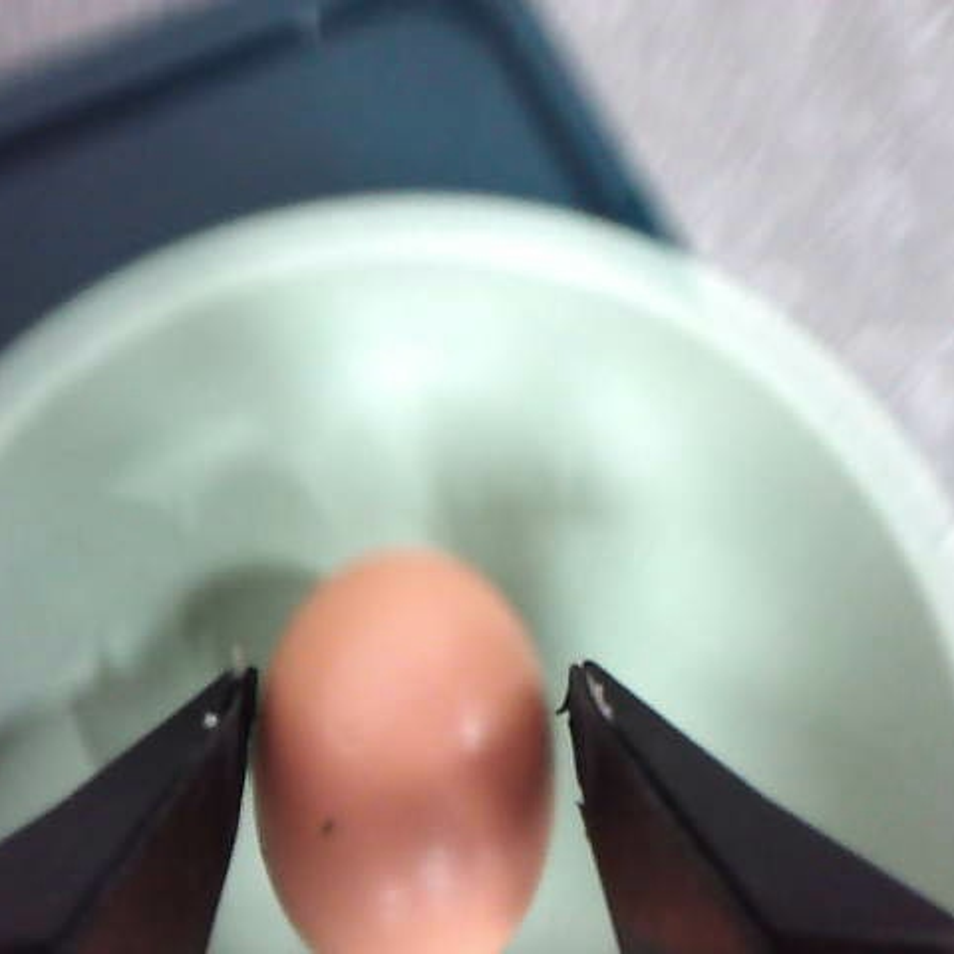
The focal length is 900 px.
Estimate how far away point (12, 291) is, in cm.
16.8
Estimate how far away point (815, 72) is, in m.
0.212
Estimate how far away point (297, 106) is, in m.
0.185
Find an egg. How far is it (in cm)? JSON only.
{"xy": [402, 750], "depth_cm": 9.6}
